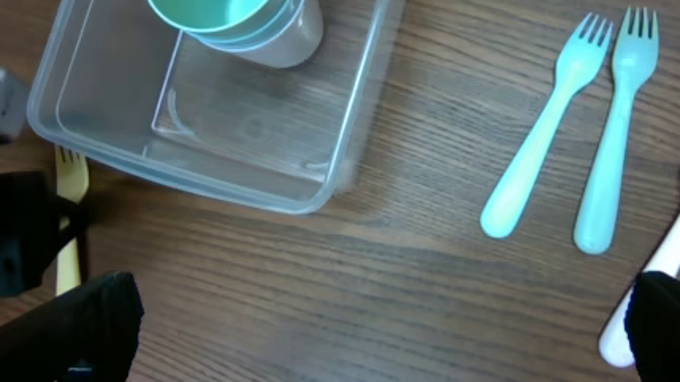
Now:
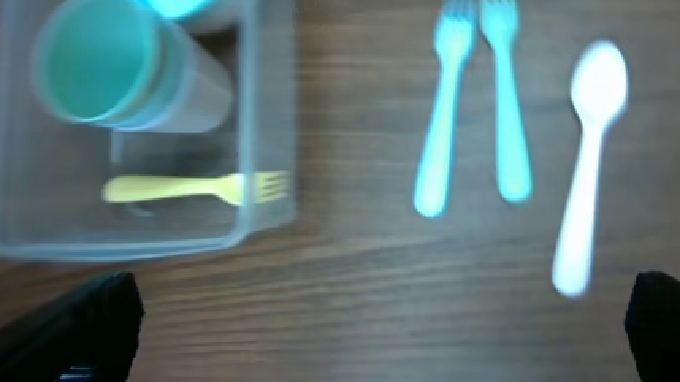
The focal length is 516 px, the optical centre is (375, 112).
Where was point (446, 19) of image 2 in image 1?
[577, 38]
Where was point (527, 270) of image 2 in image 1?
[573, 322]
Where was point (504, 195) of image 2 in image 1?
[578, 241]
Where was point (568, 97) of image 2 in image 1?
[679, 164]
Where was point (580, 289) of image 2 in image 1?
[627, 364]
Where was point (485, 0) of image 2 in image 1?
[626, 33]
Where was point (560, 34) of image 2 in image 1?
out of view
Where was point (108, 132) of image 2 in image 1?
[177, 34]
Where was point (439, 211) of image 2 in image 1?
[505, 235]
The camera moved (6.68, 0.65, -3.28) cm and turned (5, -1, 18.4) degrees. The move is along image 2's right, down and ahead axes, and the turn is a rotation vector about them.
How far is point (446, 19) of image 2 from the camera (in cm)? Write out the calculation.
Same point in image 1: (577, 38)
Lens distortion: small
Corrected for the turn = (577, 38) rotated by (-5, 1, -18.4) degrees = (558, 22)
Shift in x = 558 - 446 = 112 px
Pixels from centre = 558 - 375 = 183 px
Depth = (focal length * move right - pixels from centre * move ahead) / shift = (516 * 6.68 - 183 * (-3.28)) / 112 = (3446.88 - (-600.24)) / 112 = 4047.12 / 112 = 36.1 cm
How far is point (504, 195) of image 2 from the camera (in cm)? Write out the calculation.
Same point in image 1: (578, 241)
Lens distortion: small
Corrected for the turn = (578, 241) rotated by (-5, 1, -18.4) degrees = (631, 215)
Shift in x = 631 - 504 = 127 px
Pixels from centre = 631 - 375 = 256 px
Depth = (focal length * move right - pixels from centre * move ahead) / shift = (516 * 6.68 - 256 * (-3.28)) / 127 = (3446.88 - (-839.68)) / 127 = 4286.56 / 127 = 33.8 cm
